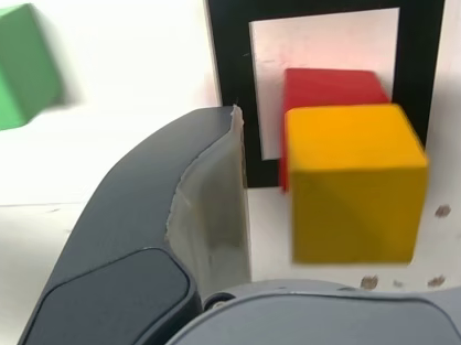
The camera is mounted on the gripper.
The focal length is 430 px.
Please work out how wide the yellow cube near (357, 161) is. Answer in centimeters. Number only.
3.9
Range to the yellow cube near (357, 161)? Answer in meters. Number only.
0.127
